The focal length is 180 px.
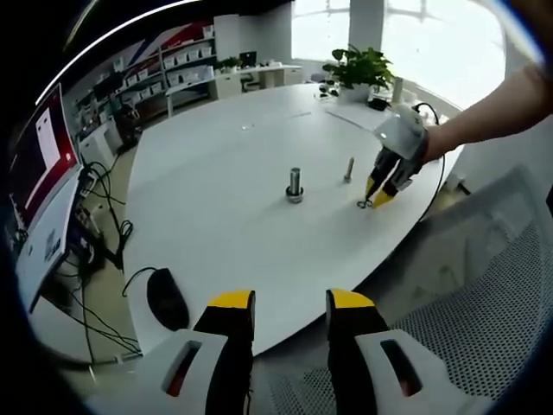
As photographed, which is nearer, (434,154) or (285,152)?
(434,154)

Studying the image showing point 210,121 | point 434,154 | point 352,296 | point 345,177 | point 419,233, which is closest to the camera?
point 352,296

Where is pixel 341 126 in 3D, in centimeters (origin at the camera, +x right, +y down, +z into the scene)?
(20.2, -30.8, 60.5)

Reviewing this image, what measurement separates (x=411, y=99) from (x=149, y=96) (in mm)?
5580

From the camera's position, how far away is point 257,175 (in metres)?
0.416

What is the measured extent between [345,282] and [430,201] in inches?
12.74

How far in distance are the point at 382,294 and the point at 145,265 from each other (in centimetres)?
42.9

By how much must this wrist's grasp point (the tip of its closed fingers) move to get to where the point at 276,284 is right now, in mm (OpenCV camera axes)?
(-12, 58, 131)

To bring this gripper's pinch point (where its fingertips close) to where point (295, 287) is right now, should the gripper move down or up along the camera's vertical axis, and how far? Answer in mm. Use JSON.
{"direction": "down", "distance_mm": 63}

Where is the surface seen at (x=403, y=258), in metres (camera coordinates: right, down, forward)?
(0.219, 0.091, 0.283)

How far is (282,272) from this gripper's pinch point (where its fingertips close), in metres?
0.150

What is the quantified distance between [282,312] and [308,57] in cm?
425.9

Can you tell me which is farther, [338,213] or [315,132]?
[315,132]

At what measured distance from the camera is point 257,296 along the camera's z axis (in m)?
0.243

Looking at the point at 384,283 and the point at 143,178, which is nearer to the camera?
the point at 384,283

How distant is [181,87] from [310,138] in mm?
2874

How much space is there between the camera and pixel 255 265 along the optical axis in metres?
0.275

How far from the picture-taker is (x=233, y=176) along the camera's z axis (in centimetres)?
41.8

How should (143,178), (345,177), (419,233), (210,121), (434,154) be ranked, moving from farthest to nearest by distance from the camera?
1. (210,121)
2. (143,178)
3. (345,177)
4. (419,233)
5. (434,154)

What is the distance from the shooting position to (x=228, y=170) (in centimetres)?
43.5

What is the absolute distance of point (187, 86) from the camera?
2061mm

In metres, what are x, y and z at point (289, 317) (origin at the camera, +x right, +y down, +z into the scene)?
(0.003, 0.149, 0.223)

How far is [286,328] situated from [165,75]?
18.574ft

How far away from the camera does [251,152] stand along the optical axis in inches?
19.13

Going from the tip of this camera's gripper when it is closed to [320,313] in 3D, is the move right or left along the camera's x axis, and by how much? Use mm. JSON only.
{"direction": "right", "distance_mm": 49}

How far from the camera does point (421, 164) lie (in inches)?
9.75

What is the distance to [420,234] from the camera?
308 millimetres
